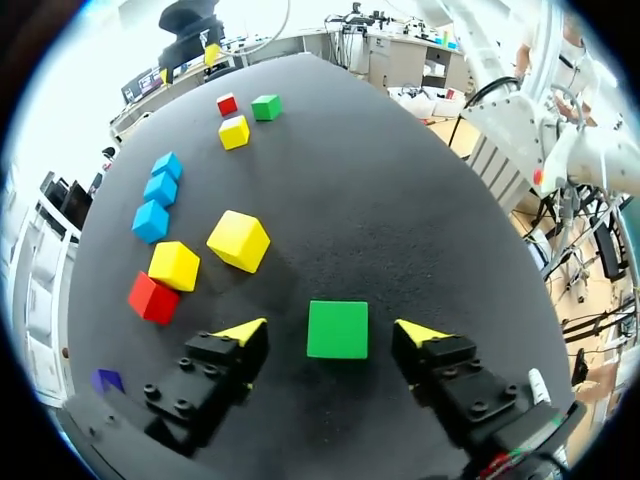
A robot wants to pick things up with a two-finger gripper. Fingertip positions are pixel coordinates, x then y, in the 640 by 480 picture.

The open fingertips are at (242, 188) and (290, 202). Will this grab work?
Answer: No

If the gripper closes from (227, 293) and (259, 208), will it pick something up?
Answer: Yes

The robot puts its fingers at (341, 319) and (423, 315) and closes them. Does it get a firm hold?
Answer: No

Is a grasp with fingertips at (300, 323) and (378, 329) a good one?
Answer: Yes

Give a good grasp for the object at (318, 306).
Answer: [[296, 332], [382, 333]]

